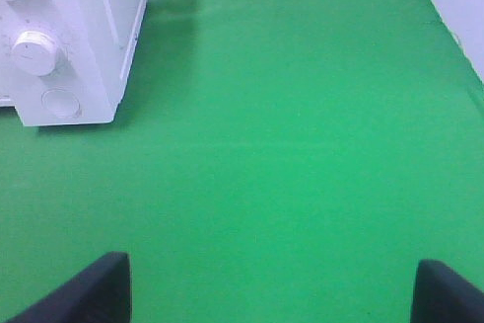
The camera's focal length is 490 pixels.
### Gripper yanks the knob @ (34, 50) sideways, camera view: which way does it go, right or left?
right

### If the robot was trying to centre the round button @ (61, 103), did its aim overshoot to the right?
yes

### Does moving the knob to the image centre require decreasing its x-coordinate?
no

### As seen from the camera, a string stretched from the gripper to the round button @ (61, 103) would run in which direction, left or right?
left

